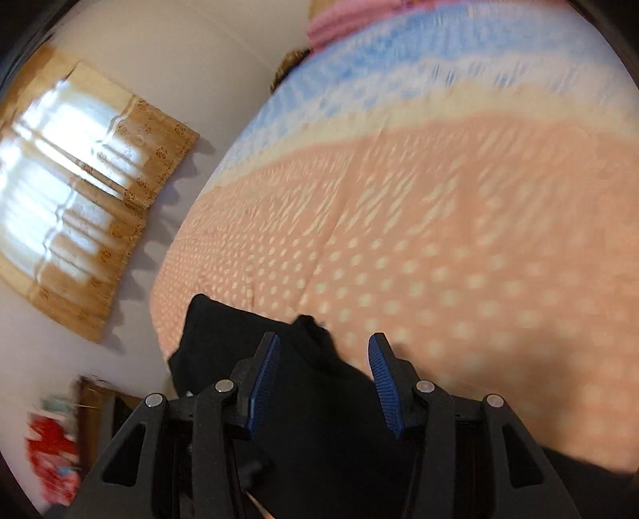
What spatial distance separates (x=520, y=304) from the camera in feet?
0.34

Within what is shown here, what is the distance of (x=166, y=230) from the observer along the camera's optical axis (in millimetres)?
1347

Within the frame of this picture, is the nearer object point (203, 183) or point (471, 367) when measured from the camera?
point (471, 367)

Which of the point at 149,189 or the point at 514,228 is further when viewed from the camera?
the point at 149,189

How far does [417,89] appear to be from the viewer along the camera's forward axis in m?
0.26

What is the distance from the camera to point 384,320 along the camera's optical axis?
0.16 m

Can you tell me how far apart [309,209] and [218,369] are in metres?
0.21

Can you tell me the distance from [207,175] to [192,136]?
0.31 m

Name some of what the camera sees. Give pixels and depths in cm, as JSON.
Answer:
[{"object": "pants", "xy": [320, 419], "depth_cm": 14.5}]

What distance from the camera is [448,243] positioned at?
15.1 cm

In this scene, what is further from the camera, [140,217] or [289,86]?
[140,217]

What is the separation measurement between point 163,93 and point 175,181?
677 mm

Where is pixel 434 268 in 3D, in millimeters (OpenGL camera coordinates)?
(75, 4, -150)

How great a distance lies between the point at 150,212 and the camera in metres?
1.23

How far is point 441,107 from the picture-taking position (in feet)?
0.69

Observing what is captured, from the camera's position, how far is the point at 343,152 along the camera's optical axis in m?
0.29

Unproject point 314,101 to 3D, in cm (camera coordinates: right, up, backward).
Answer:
(-1.7, 38.4, -44.3)

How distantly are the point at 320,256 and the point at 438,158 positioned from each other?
0.15 metres
